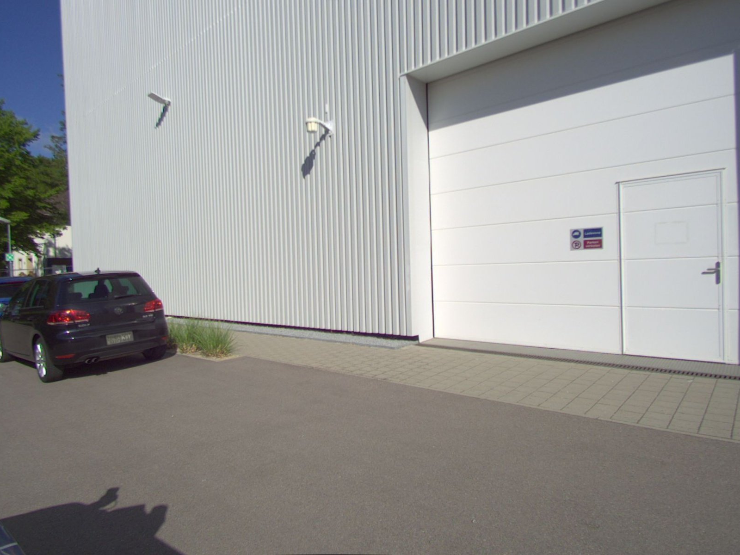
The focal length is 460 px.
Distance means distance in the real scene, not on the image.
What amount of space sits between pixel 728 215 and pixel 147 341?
7603 mm

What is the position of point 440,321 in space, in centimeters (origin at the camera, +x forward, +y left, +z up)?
(815, -121, -75)

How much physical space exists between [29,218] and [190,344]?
3225 centimetres

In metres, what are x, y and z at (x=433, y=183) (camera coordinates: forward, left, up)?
(8.11, -1.08, 1.58)

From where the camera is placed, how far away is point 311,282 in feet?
30.0

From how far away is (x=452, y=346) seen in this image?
25.5 ft

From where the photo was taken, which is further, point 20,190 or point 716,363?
point 20,190

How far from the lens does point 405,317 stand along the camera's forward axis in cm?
777

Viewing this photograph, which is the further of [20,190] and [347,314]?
[20,190]

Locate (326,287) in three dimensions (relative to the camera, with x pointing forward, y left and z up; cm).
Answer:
(889, 84, -19)

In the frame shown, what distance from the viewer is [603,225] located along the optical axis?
21.5 feet

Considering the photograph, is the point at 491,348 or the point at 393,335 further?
the point at 393,335

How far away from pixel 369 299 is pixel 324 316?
1190 millimetres

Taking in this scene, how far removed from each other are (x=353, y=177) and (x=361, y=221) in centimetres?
82

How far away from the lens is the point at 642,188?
20.4 ft

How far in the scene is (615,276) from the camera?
21.2 feet

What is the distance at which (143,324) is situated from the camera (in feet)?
21.1

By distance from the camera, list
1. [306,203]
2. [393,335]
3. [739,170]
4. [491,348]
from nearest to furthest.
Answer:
[739,170]
[491,348]
[393,335]
[306,203]

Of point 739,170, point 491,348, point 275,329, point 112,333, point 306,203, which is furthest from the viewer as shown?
point 275,329

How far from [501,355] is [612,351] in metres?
1.47

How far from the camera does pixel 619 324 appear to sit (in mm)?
6424

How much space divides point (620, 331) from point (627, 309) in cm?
31

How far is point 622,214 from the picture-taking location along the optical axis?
6.37 m
